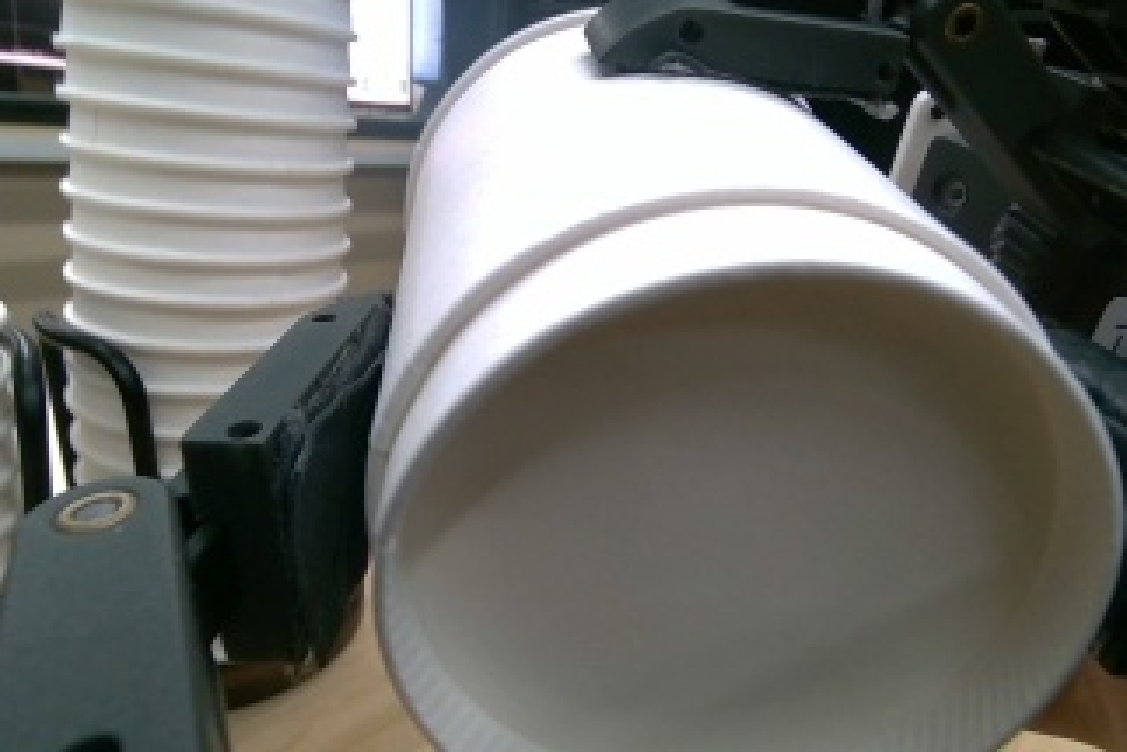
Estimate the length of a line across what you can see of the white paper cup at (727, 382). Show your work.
Real span ~ 5.8 cm
Opposite edges: (386, 382), (1072, 382)
Span in the image = 1072 - 386 = 686 px
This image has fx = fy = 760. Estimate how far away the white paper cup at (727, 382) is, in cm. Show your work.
Distance from the camera = focal length * real span / span in the image = 760 * 5.8 / 686 = 6.4 cm
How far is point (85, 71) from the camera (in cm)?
21.3
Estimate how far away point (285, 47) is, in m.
0.222
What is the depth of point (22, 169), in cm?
134.8
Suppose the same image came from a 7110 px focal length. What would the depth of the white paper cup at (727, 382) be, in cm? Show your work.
Distance from the camera = focal length * real span / span in the image = 7110 * 5.8 / 686 = 60.1 cm
